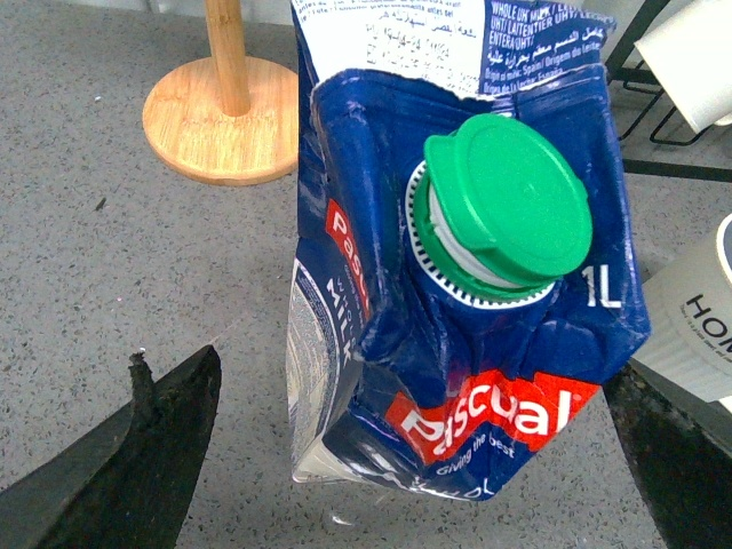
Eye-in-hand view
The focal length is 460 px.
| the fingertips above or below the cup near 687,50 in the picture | below |
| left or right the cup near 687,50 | right |
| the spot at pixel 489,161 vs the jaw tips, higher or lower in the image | higher |
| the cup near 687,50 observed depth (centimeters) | 29.7 |
